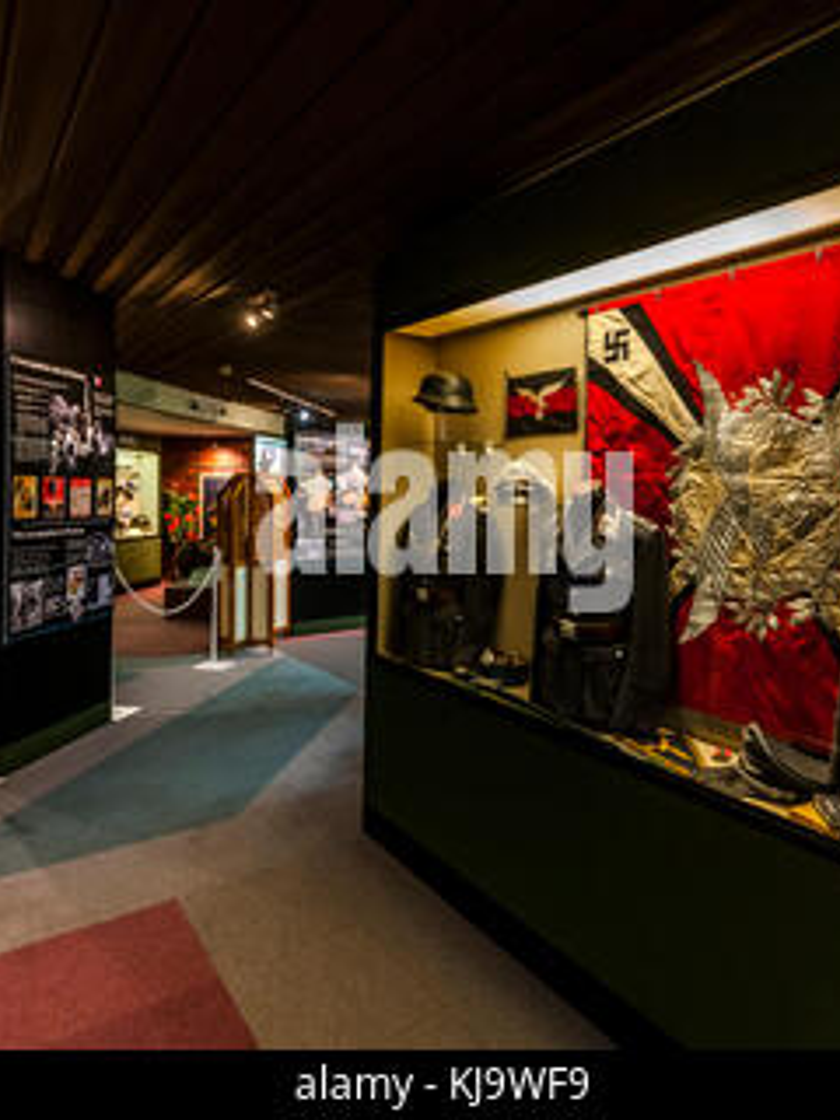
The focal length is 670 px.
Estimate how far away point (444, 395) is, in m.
3.033
